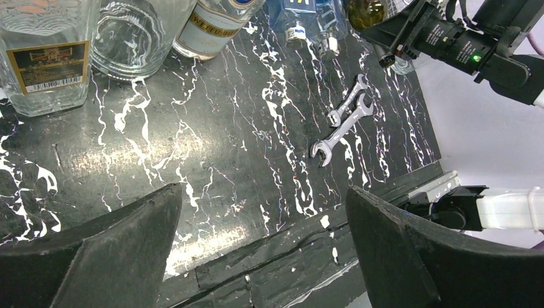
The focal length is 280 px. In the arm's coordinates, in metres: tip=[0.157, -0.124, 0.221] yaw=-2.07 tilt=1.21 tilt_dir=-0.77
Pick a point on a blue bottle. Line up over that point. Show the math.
Blue bottle: at (291, 13)
Spot straight below the gripper: (158, 209)
Offset right in the picture ≈ 0.144 m
Offset up in the picture ≈ 0.289 m
Picture right, in the arm's axes = (cos(yaw), sin(yaw)) = (cos(-2.07), sin(-2.07)) = (-0.479, -0.878)
Picture up, in the arm's axes = (-sin(yaw), cos(yaw)) = (0.878, -0.479)
Move = offset right × picture right + offset up × picture up = 0.144 × (-0.479, -0.878) + 0.289 × (0.878, -0.479) = (0.185, -0.265) m
Goal = tip + move = (0.157, -0.124) + (0.185, -0.265) = (0.342, -0.389) m
Distance to move = √(0.185² + (-0.265)²) = 0.323 m
Lined up to begin with (within 0.02 m)? 0.323 ≥ 0.02, so no
